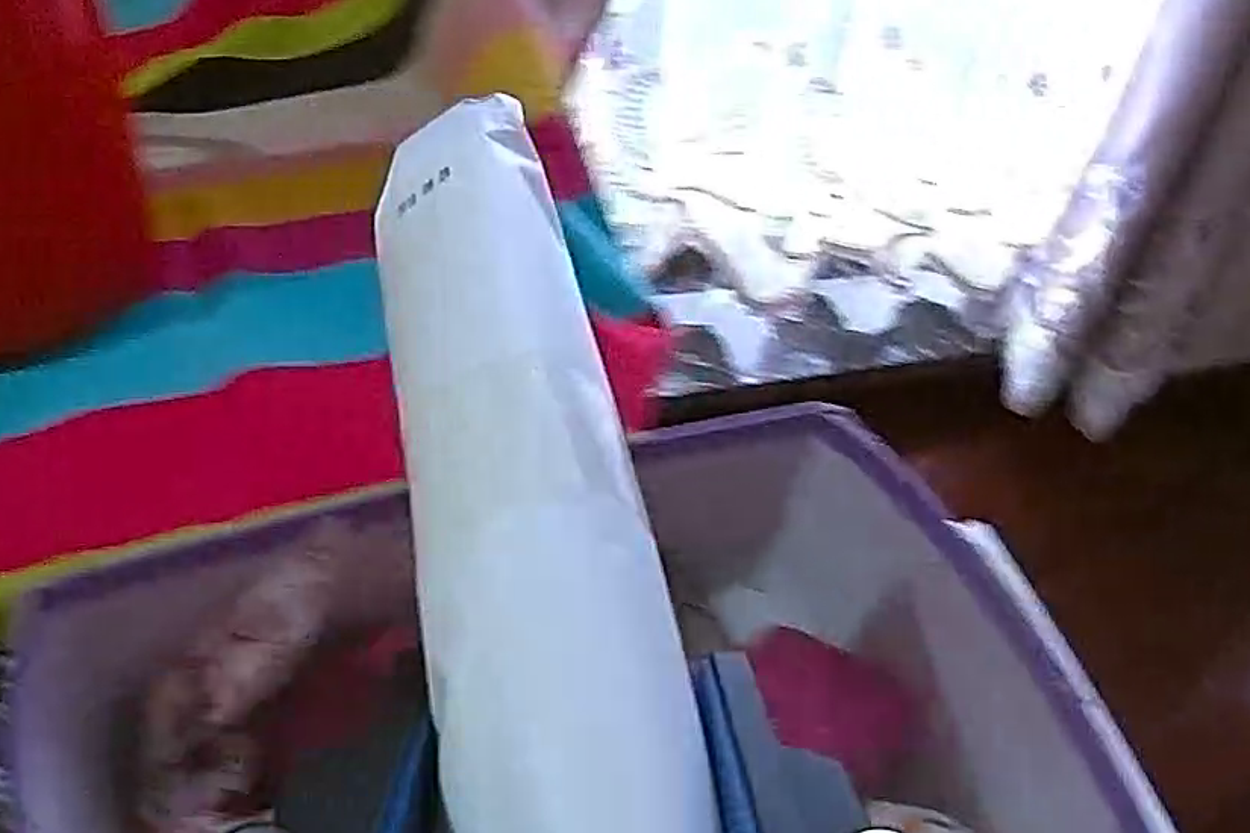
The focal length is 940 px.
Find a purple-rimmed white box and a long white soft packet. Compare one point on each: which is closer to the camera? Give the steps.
Purple-rimmed white box: at (1018, 641), depth ≈ 29.2 cm
Long white soft packet: at (549, 580), depth ≈ 10.7 cm
Compare the depths: 10.7 < 29.2
Closer to the camera: long white soft packet
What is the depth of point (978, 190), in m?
1.15
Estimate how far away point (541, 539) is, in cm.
11.0
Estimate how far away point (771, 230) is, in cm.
107.7
